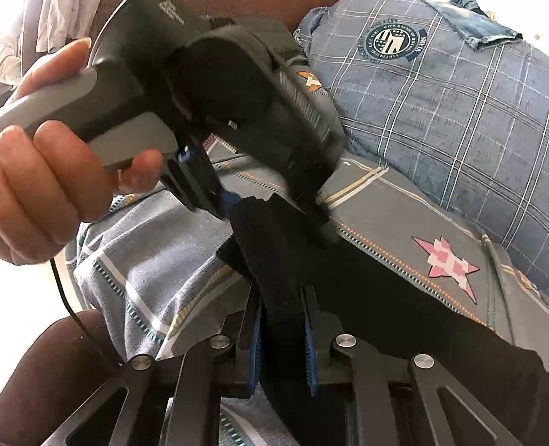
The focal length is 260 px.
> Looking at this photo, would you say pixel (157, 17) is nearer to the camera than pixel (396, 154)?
yes
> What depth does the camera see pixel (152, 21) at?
That's 6.5 centimeters.
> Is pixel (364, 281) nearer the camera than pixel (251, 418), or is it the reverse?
Should be pixel (251, 418).
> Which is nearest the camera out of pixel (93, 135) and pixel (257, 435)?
The closer one is pixel (93, 135).
